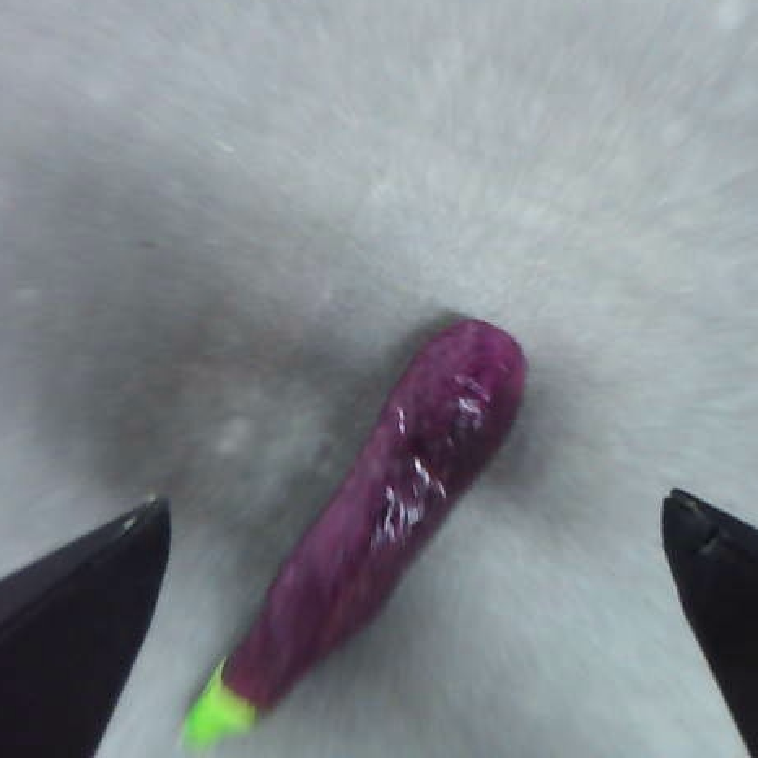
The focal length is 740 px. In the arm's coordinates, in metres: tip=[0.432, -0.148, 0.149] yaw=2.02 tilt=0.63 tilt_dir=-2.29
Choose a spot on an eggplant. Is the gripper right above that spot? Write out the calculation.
Eggplant: pixel (399, 505)
Going straight down, the gripper lands at: (529, 524)
Gap right in the image ≈ -0.037 m
Gap up in the image ≈ 0.007 m
Image right, in the arm's axes = (cos(yaw), sin(yaw)) = (cos(2.02), sin(2.02)) = (-0.434, 0.901)
Image up, in the arm's axes = (-sin(yaw), cos(yaw)) = (-0.901, -0.434)
Move = gap right × image right + gap up × image up = -0.037 × (-0.434, 0.901) + 0.007 × (-0.901, -0.434) = (0.010, -0.036) m
Target = tip + move = (0.432, -0.148) + (0.010, -0.036) = (0.442, -0.184) m
Distance to move = √(0.010² + (-0.036)²) = 0.037 m
Lined up (within 0.02 m)? 0.037 ≥ 0.02, so no
